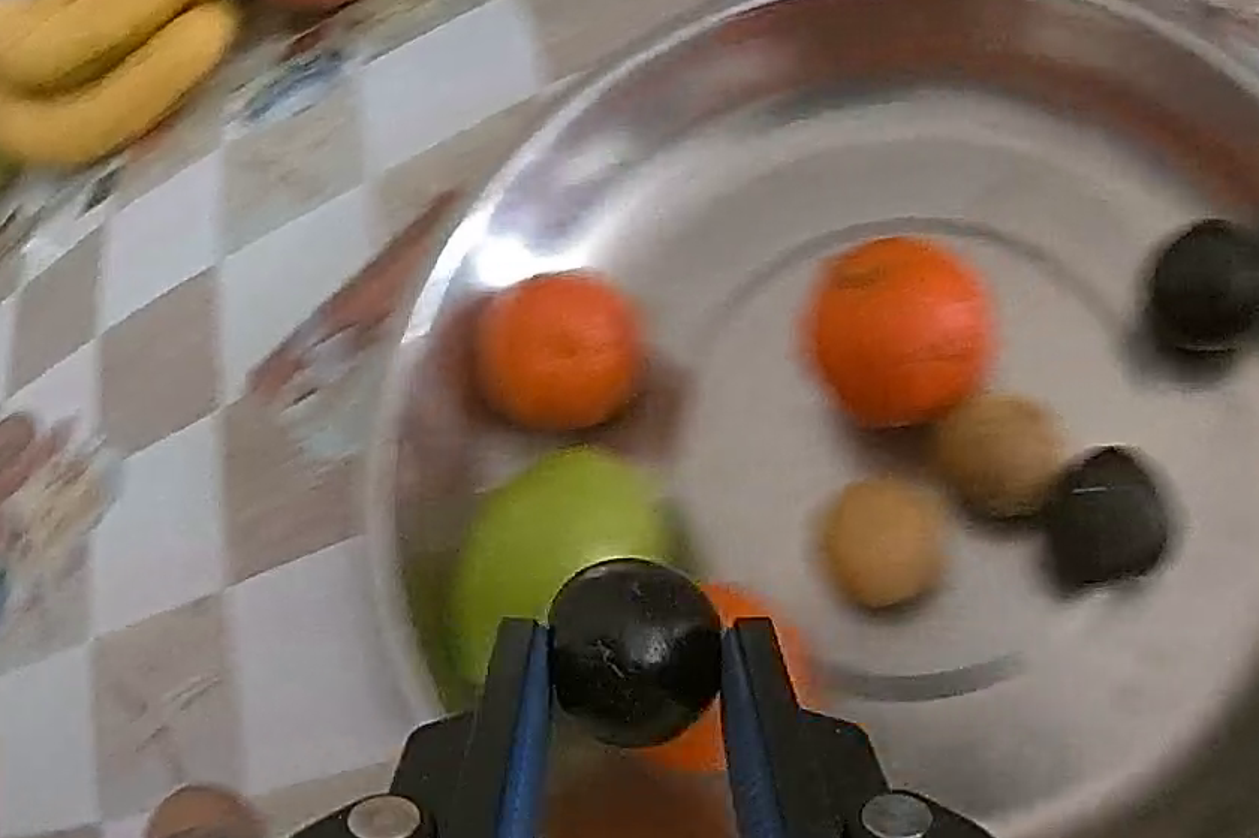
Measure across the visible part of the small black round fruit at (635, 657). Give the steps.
Real span ≈ 2.6 cm
Endpoints: (629, 560), (642, 750)
Span in pixels = √((642 − 629)² + (750 − 560)²) = 190 px
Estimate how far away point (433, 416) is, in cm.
21.4
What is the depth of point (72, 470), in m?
0.296
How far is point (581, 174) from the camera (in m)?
0.231
